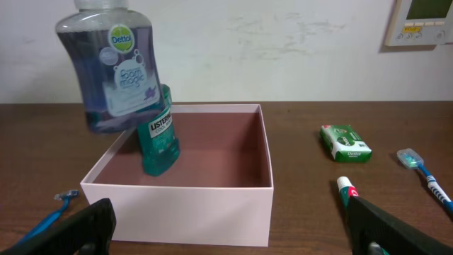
the toothbrush near x=411, y=159 L-R distance from jaws (inches; positive means right):
11.8
the teal mouthwash bottle near x=159, y=142 left or right of hand:
left
fingertip plane to the teal mouthwash bottle near x=159, y=142 (inches):
9.3
